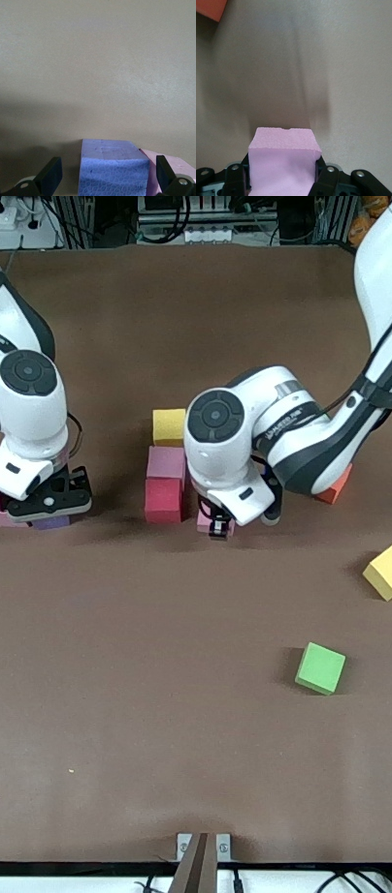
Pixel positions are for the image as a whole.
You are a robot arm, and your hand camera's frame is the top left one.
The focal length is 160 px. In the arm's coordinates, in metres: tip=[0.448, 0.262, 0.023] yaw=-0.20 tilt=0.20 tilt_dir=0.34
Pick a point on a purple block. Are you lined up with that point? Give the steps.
Purple block: at (112, 173)
Going straight down, the gripper lands at: (109, 158)
Offset right in the image: about -0.001 m
Offset up in the image: about -0.001 m
Image right, in the arm's axes = (cos(yaw), sin(yaw)) = (cos(-0.20), sin(-0.20)) = (0.980, -0.199)
Image up, in the arm's axes = (-sin(yaw), cos(yaw)) = (0.199, 0.980)
Move = offset right * image right + offset up * image up = -0.001 * (0.980, -0.199) + (-0.001) * (0.199, 0.980) = (-0.001, -0.001) m
New position = tip + move = (0.448, 0.262) + (-0.001, -0.001) = (0.447, 0.261) m
Distance to move = sqrt((-0.001)^2 + (-0.001)^2) = 0.001 m
Lined up (within 0.02 m)? 0.001 < 0.02, so yes
